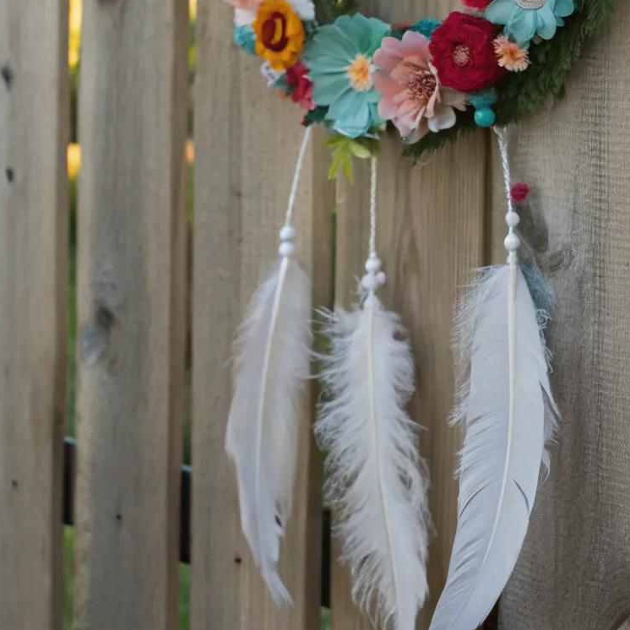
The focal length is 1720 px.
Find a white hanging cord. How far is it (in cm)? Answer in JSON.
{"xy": [373, 257], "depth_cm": 124.4}
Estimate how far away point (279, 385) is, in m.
1.28
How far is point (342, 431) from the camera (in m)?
1.24
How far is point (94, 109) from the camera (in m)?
1.47
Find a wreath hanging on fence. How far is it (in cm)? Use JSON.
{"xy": [419, 93], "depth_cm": 118.4}
